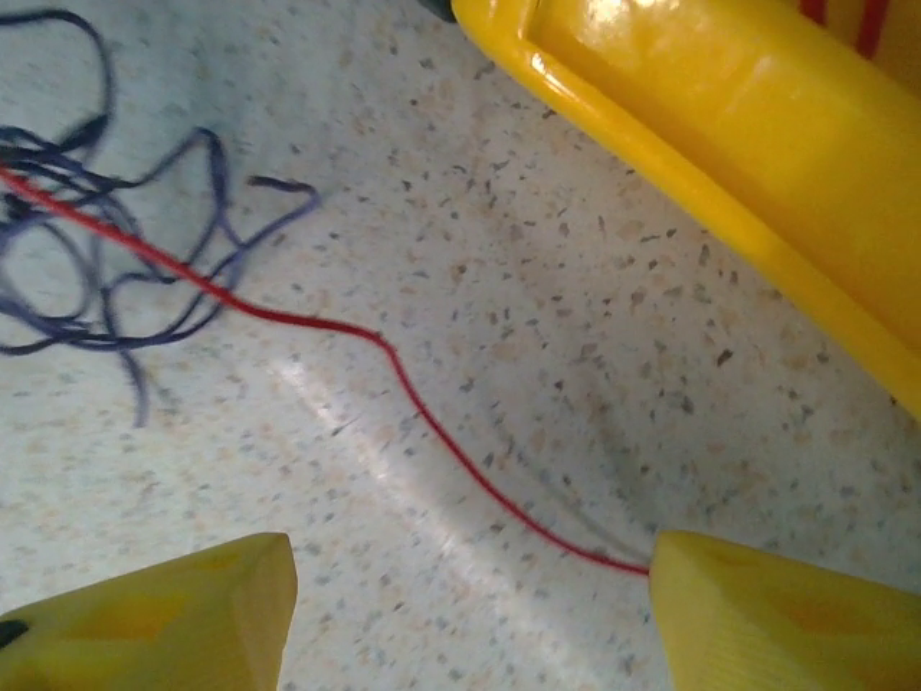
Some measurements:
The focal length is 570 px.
Query: What is the forward (approach-axis) distance from the jaw tips to the yellow bin at (772, 115)?
Result: 0.6 cm.
Query: The yellow bin at (772, 115) sideways from the fingers: how far?
A. 3.6 cm right
B. 3.6 cm left
Result: A. 3.6 cm right
Query: In the wrist camera's image, what's the vertical gap between the yellow bin at (772, 115) and the gripper's pointing direction?
A. 6.8 cm up
B. 6.8 cm down
Result: A. 6.8 cm up
